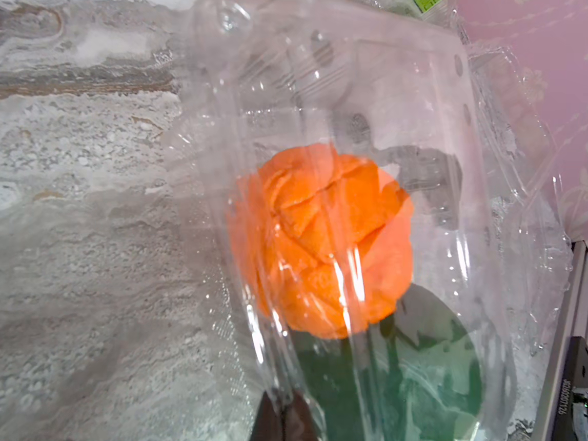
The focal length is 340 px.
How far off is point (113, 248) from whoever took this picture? I'd estimate 13.6 centimetres.
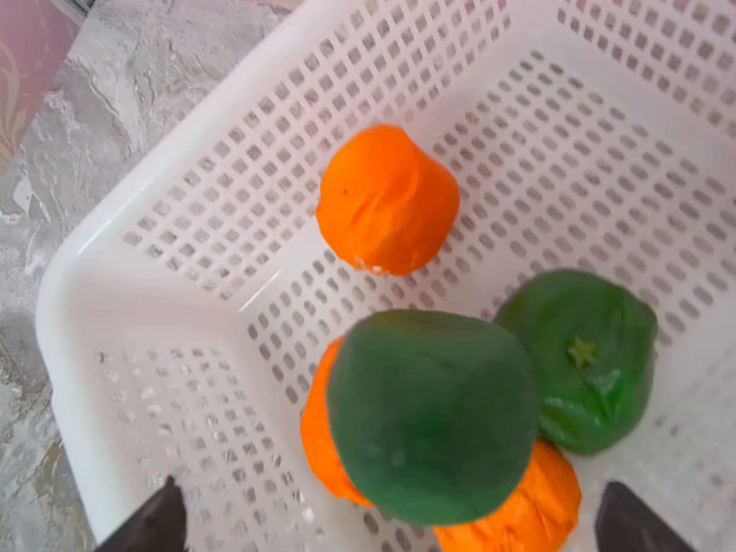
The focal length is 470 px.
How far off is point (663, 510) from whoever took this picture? I'd estimate 21.9 centimetres.
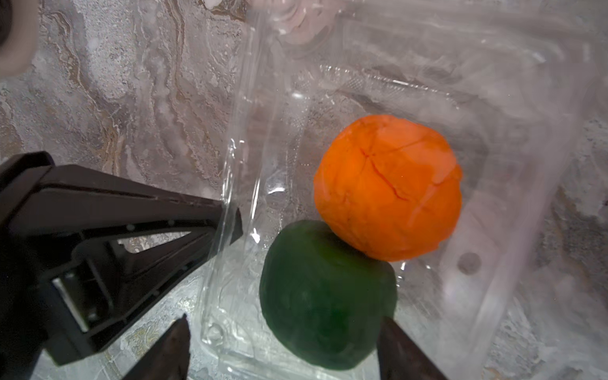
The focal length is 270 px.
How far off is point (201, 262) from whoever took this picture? I'd estimate 12.5 centimetres.
